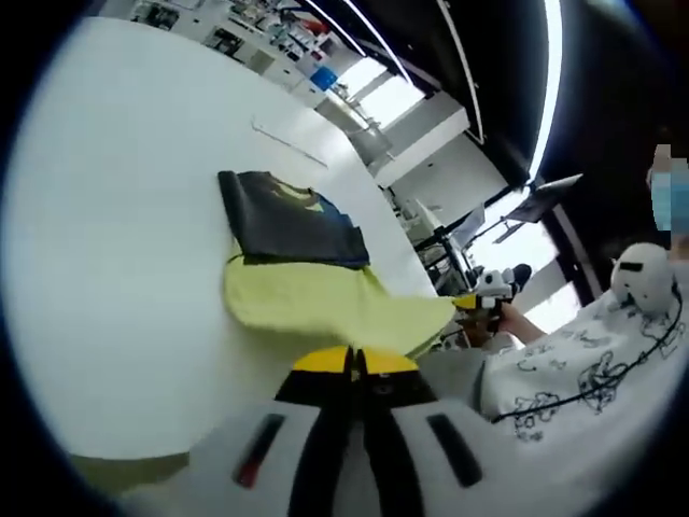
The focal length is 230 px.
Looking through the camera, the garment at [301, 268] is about 12.7 in away.
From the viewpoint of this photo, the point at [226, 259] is 9.6 in away.
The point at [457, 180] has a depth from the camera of 183.3 in.
